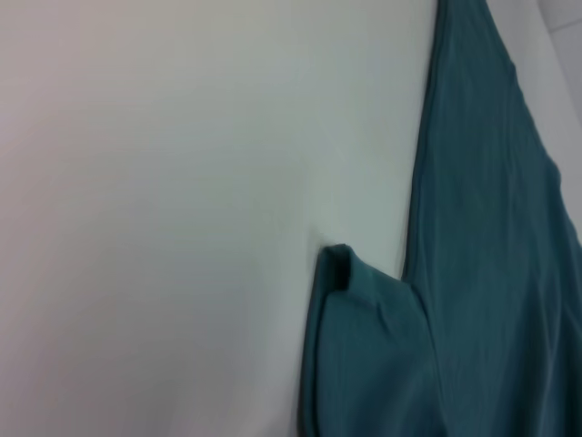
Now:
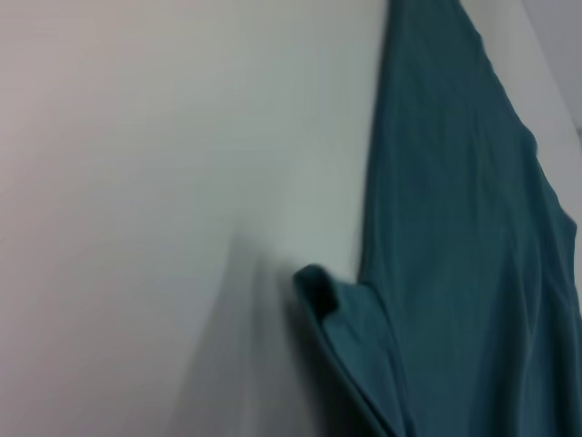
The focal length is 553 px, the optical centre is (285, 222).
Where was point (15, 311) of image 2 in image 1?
[121, 261]
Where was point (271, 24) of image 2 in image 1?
[339, 28]
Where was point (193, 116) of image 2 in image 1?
[271, 104]
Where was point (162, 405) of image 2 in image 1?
[234, 371]
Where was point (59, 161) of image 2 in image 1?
[162, 128]
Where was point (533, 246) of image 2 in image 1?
[554, 276]
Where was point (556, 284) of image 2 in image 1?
[574, 316]
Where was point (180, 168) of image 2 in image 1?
[258, 151]
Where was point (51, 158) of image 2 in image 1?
[156, 125]
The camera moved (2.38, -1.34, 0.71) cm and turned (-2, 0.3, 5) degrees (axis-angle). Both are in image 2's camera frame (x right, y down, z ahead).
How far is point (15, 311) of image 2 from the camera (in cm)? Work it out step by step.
In image 1: (121, 261)
Lens distortion: small
With the camera's turn undone = (121, 261) rotated by (2, -0.3, -5) degrees = (121, 256)
Disparity in x = 121 - 15 = 106 px
Pixels from centre = 121 - 285 = -164 px
Depth = (focal length * move right - pixels from centre * move ahead) / disparity = (553 * 2.38 - (-164) * 0.71) / 106 = (1316.14 - (-116.44)) / 106 = 1432.58 / 106 = 13.5 cm
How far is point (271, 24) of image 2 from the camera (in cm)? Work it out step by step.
In image 1: (339, 28)
Lens distortion: small
With the camera's turn undone = (339, 28) rotated by (2, -0.3, -5) degrees = (319, 2)
Disparity in x = 319 - 271 = 48 px
Pixels from centre = 319 - 285 = 34 px
Depth = (focal length * move right - pixels from centre * move ahead) / disparity = (553 * 2.38 - 34 * 0.71) / 48 = (1316.14 - 24.14) / 48 = 1292 / 48 = 26.9 cm
